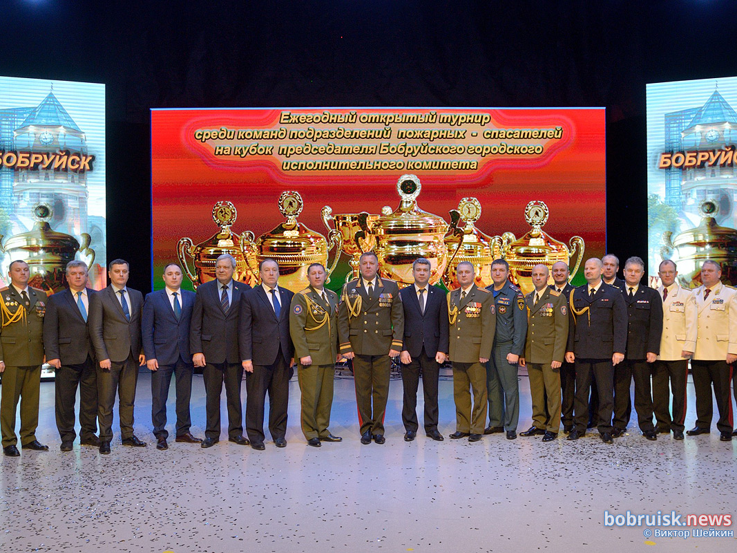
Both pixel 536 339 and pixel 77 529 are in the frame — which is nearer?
pixel 77 529

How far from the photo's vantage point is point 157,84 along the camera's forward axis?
26.0ft

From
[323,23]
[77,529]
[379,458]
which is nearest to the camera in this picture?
[77,529]

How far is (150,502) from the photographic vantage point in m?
3.42

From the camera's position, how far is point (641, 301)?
4.90 meters

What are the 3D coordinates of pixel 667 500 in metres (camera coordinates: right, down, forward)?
(1.67, 1.25, 3.44)

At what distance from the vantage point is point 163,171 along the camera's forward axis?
789 cm

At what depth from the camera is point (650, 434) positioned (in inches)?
190

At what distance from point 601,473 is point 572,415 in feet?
3.76

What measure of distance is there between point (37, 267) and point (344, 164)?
410cm

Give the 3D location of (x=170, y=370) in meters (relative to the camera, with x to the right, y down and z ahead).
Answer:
(-1.56, 0.74, 4.77)

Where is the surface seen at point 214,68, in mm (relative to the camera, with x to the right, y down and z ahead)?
(-2013, -2712, 7908)

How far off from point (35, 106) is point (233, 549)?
22.6ft

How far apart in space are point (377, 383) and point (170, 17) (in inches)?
227

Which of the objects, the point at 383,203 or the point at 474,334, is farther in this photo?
the point at 383,203

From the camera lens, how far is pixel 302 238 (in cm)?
798

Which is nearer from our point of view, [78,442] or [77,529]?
[77,529]

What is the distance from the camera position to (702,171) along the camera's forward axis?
787 cm

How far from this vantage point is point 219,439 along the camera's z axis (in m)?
4.82

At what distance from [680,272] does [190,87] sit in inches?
266

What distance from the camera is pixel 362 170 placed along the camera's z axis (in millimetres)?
8031

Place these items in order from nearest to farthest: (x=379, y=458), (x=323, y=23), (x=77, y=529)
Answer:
(x=77, y=529) < (x=379, y=458) < (x=323, y=23)

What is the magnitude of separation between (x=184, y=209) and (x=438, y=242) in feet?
11.0
